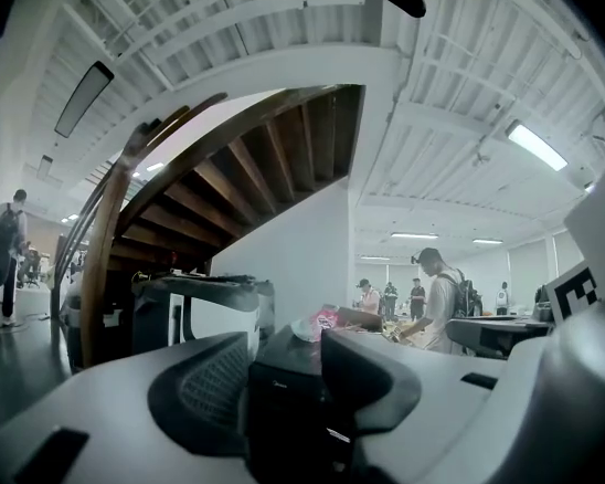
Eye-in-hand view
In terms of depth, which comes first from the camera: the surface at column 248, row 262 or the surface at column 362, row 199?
The surface at column 248, row 262
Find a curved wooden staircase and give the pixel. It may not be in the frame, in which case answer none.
column 234, row 170
